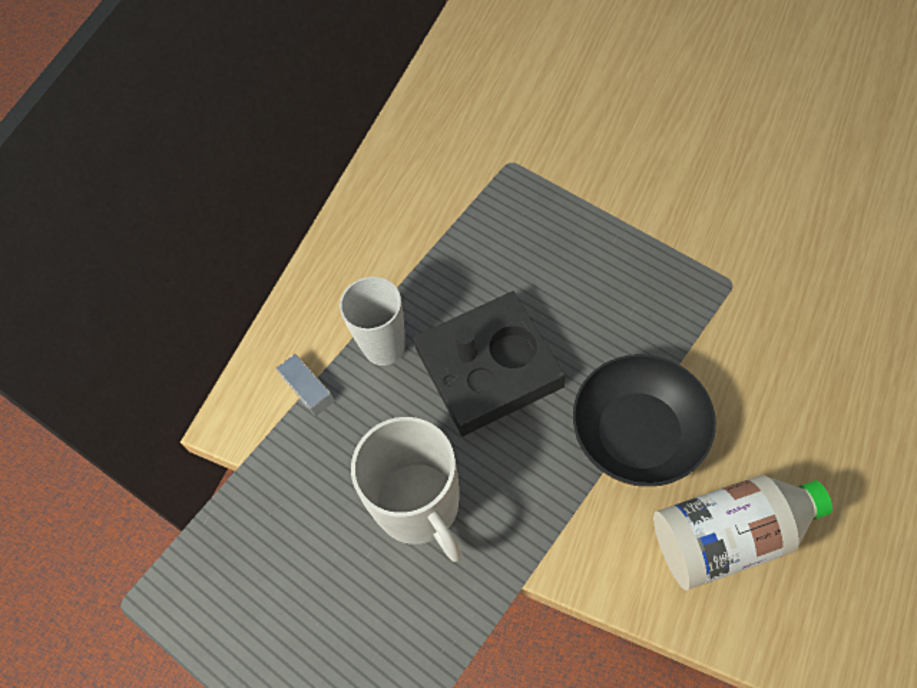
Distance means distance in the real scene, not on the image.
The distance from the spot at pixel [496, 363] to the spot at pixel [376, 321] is 13 centimetres.
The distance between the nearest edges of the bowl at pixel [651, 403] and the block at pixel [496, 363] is 2 centimetres.
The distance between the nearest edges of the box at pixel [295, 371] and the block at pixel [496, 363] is 9 centimetres.
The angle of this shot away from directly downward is 27 deg.
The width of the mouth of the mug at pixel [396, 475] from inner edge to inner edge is 8 centimetres.
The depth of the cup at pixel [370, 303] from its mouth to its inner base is 8 centimetres.
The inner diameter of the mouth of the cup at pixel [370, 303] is 5 centimetres.
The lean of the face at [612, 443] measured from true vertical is 89 deg.
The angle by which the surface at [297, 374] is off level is 0 deg.
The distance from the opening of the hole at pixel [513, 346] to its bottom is 2 centimetres.
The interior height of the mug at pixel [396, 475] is 10 centimetres.
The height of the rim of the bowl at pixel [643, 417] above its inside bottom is 3 centimetres.
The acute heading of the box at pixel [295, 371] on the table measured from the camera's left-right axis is 49 deg.
